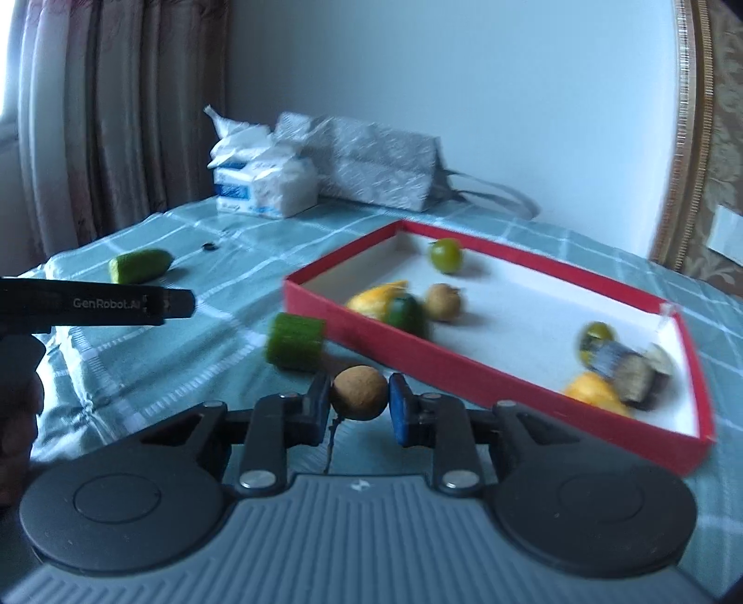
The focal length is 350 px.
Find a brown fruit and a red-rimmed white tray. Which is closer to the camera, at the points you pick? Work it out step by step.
Brown fruit: at (360, 389), depth ≈ 11.9 cm
Red-rimmed white tray: at (527, 305), depth ≈ 28.8 cm
Depths: 11.9 < 28.8
Closer: brown fruit
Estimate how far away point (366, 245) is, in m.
0.332
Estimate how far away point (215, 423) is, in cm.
7.6
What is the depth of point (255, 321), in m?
0.258
